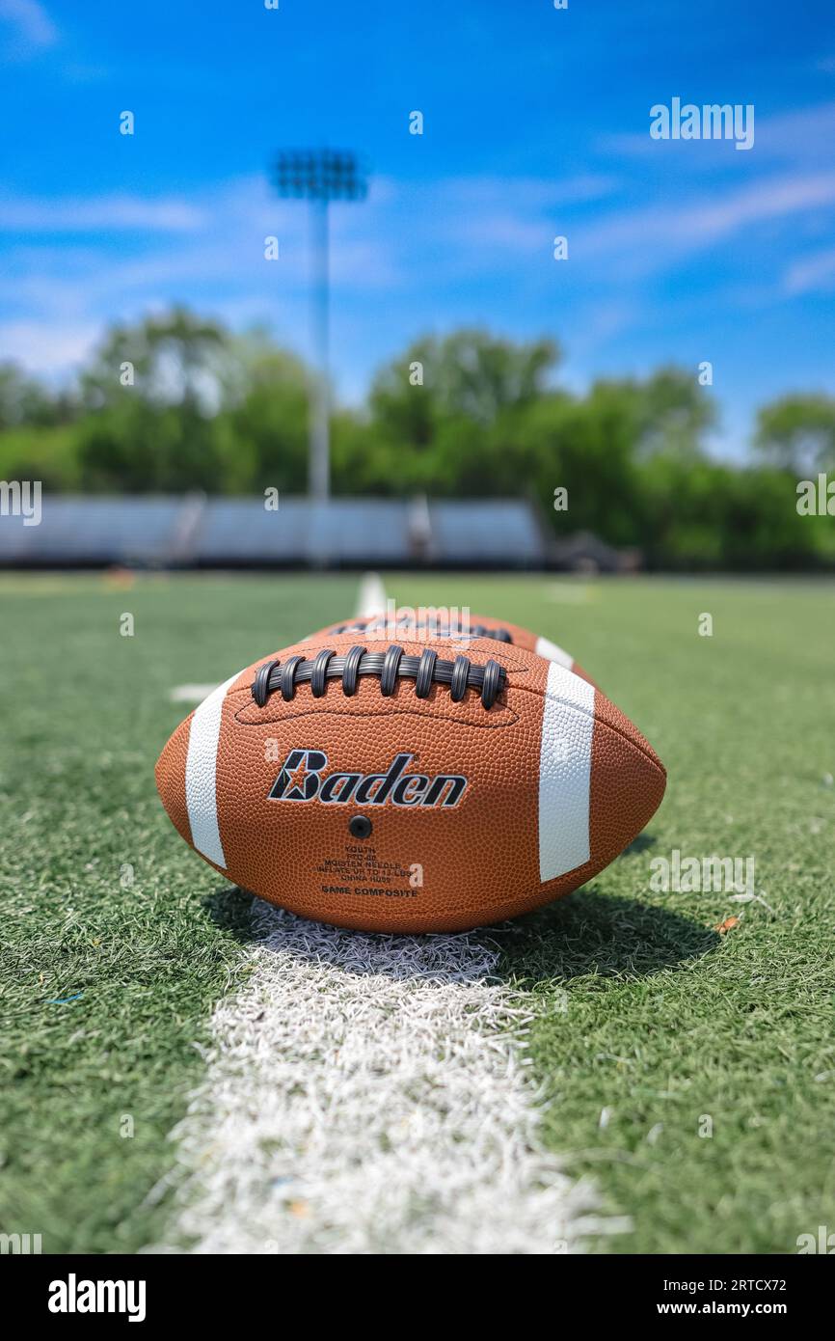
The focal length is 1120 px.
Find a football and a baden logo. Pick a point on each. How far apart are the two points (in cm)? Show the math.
Football: pixel (406, 782), depth ≈ 58.4 cm
Baden logo: pixel (363, 784), depth ≈ 58.6 cm
Offset in the image plane ≈ 2.3 cm
Depth offset = 58.6 - 58.4 = 0.2 cm
Total distance = sqrt(offset in the image plane^2 + depth offset^2) = sqrt(2.3^2 + 0.2^2) = 2.3 cm
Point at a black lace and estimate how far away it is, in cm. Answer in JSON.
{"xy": [381, 668], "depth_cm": 60.6}
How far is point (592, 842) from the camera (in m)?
0.602
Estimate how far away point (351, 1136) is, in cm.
46.5
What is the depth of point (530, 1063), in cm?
51.3
